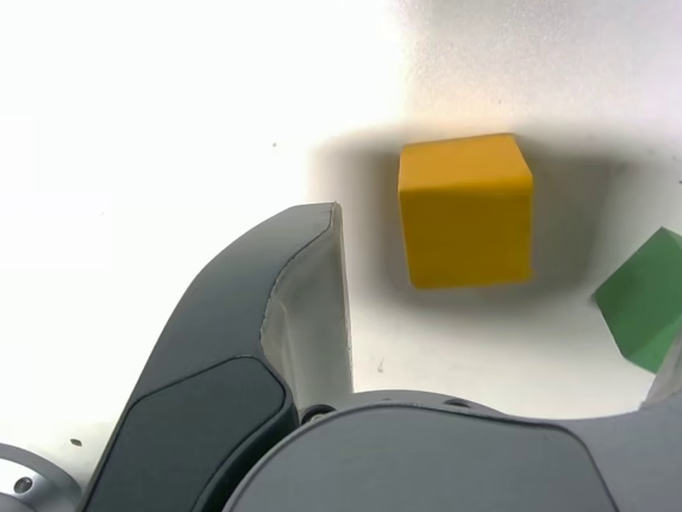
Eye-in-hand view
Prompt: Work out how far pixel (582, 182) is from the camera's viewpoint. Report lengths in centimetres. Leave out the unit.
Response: 17.7

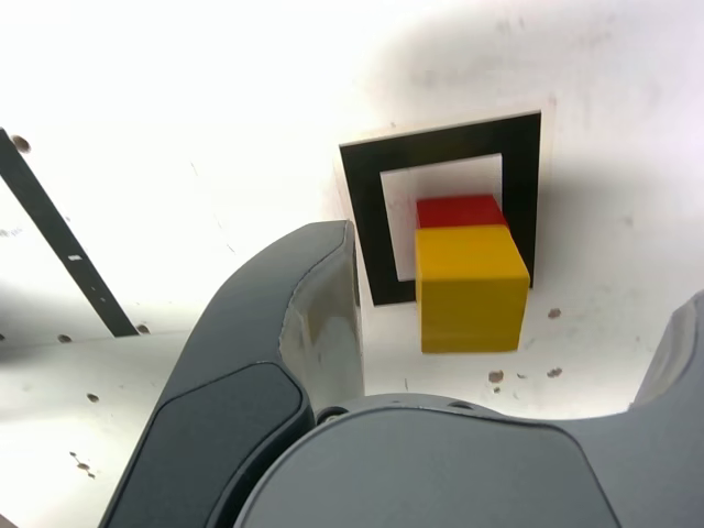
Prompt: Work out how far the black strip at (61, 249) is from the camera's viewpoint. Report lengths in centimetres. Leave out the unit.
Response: 26.4

